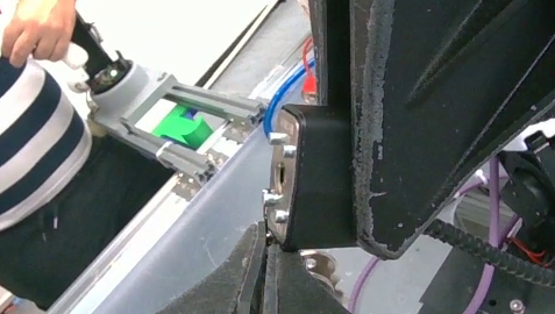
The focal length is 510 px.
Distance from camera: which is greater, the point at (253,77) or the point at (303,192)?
the point at (253,77)
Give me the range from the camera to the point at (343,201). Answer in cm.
11.5 cm
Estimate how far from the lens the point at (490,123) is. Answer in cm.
11.5 cm
